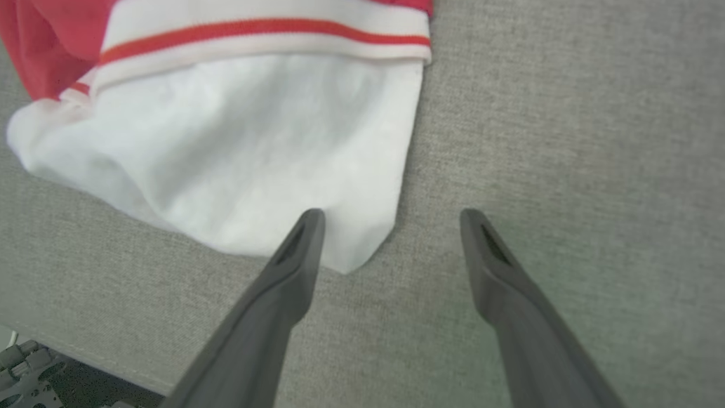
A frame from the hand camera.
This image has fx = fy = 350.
Prompt: Guess how far the garment seen at 236,140 is from the lens. (Unit: centimetres) Answer in JSON.
Response: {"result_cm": 9.8}

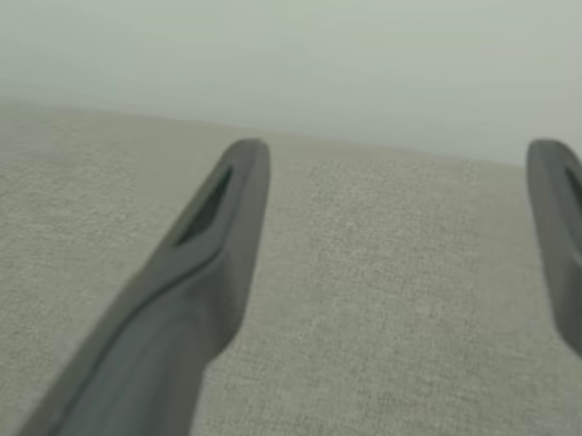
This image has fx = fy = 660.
Prompt: Guess how far point 429,46 is from the lens. (Unit: centimetres) Answer in JSON.
Response: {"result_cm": 59.0}

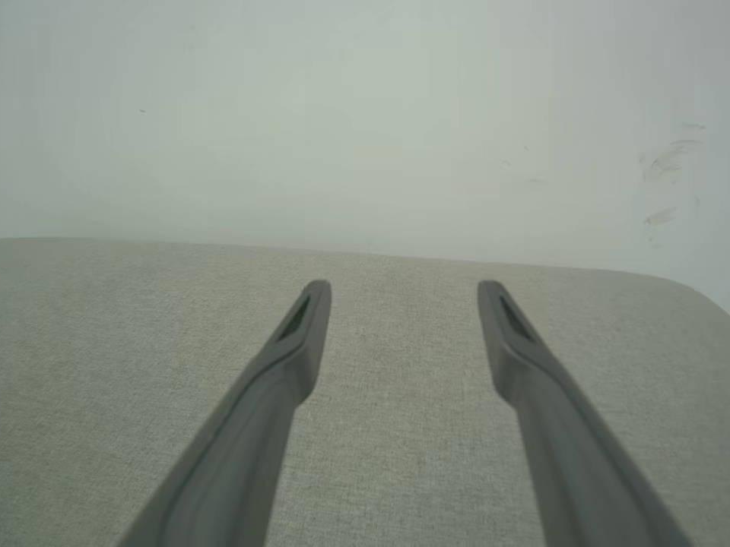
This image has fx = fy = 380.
Prompt: Guess how far point 528,194 is from the lens. (Unit: centimetres) Answer in JSON.
Response: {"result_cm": 57.2}

